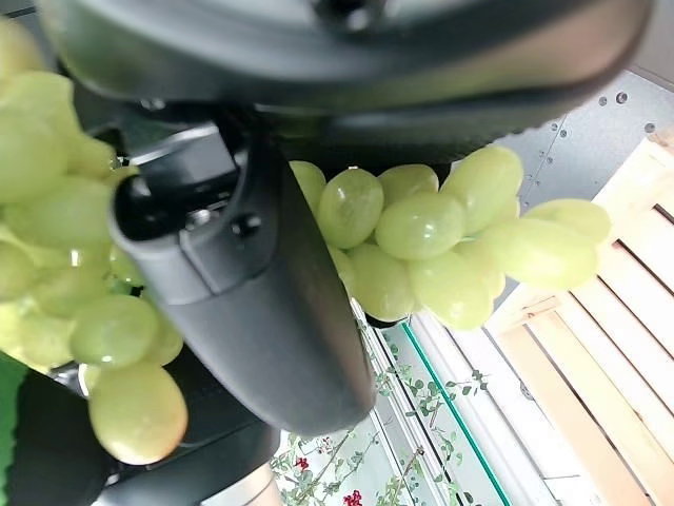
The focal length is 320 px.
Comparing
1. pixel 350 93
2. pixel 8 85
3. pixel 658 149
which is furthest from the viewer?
pixel 658 149

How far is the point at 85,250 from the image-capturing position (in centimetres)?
8.9

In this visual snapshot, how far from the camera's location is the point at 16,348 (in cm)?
8.8

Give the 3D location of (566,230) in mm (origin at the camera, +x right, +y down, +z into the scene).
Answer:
(63, -8, 86)

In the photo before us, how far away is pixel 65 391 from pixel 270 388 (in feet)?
0.234

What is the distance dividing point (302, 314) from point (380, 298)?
46 millimetres

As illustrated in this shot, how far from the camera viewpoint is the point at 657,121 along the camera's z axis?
12.59 inches

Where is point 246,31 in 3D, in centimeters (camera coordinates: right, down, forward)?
(-1.1, -2.8, 3.9)

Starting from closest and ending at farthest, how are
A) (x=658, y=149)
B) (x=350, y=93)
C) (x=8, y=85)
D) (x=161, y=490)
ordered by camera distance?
(x=350, y=93), (x=8, y=85), (x=161, y=490), (x=658, y=149)

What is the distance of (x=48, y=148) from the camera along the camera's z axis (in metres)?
0.075

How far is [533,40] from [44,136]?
0.329ft

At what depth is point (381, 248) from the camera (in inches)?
3.81

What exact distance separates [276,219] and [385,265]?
0.052 meters

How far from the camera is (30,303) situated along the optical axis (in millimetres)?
88

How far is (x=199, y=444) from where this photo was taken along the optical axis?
0.109 meters

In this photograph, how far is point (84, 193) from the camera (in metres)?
0.081

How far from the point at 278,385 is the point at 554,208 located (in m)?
0.095

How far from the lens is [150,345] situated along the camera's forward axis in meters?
0.087

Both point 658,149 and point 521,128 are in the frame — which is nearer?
point 521,128

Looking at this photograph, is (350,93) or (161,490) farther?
(161,490)

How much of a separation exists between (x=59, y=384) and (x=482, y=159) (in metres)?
0.137

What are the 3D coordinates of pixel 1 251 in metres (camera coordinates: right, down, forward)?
(-0.086, -0.002, 0.081)

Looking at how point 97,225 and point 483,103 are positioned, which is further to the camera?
point 97,225
